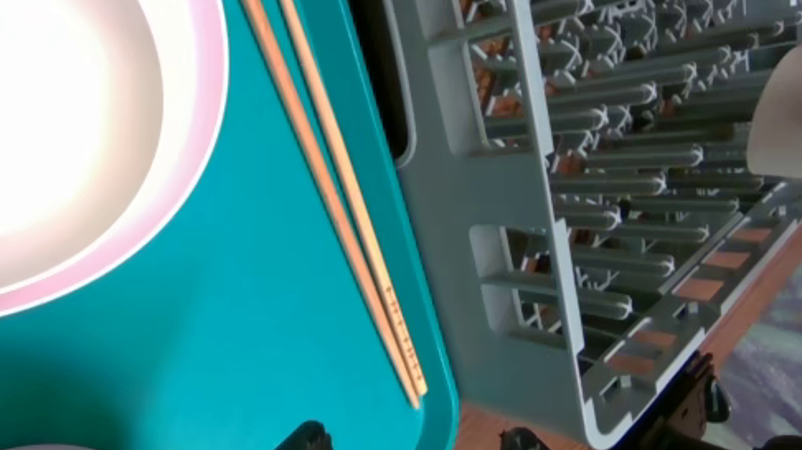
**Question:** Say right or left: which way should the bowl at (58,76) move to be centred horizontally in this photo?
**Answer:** Right

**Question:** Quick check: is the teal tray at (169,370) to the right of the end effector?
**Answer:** No

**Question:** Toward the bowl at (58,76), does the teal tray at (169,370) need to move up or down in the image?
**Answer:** Up

